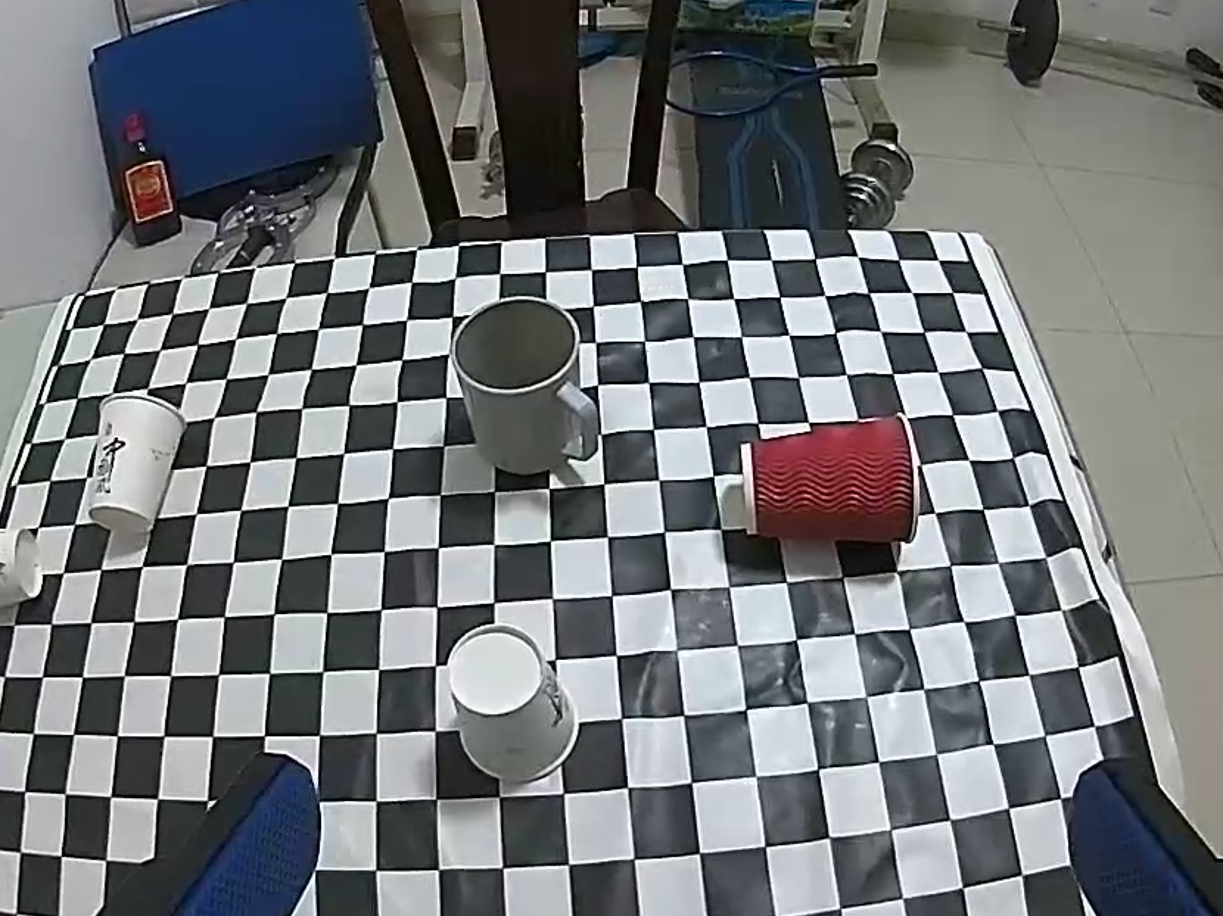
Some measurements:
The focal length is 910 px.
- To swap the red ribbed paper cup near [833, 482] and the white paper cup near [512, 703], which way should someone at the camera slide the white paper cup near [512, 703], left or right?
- right
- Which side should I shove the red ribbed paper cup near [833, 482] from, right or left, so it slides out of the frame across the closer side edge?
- left
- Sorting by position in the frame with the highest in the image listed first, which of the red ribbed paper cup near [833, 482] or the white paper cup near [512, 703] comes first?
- the red ribbed paper cup
